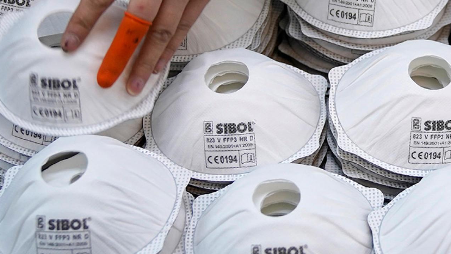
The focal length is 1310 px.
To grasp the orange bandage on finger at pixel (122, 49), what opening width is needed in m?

I'd say 0.017 m.

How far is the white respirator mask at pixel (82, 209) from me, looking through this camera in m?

Around 0.851 m.

